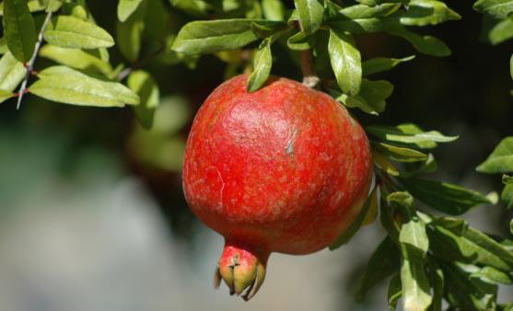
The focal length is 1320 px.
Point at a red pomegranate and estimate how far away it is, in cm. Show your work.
Position in the image: (273, 174)
Endpoints: (235, 292), (303, 86)
Apparent size = sqrt((303 - 235)^2 + (292 - 86)^2) = 217 px
Actual size ≈ 9.9 cm
Distance from the camera = focal length * actual size / apparent size = 1320 * 9.9 / 217 = 60.2 cm
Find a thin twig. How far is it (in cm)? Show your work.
Position in the image: (32, 61)
Endpoints: (16, 108), (49, 11)
Apparent size = sqrt((49 - 16)^2 + (108 - 11)^2) = 102 px
Actual size ≈ 5.1 cm
Distance from the camera = focal length * actual size / apparent size = 1320 * 5.1 / 102 = 66.0 cm
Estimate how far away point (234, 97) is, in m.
0.606
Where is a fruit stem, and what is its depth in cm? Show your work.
Position in the image: (308, 66)
Endpoints: (298, 21), (312, 87)
Apparent size = sqrt((312 - 298)^2 + (87 - 21)^2) = 67 px
Actual size ≈ 3.3 cm
Distance from the camera = focal length * actual size / apparent size = 1320 * 3.3 / 67 = 65.0 cm
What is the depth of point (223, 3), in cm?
68.9
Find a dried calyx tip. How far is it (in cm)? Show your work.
Position in the image: (241, 270)
Endpoints: (222, 254), (259, 286)
Apparent size = sqrt((259 - 222)^2 + (286 - 254)^2) = 49 px
Actual size ≈ 2.3 cm
Distance from the camera = focal length * actual size / apparent size = 1320 * 2.3 / 49 = 62.0 cm
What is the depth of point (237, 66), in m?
0.774
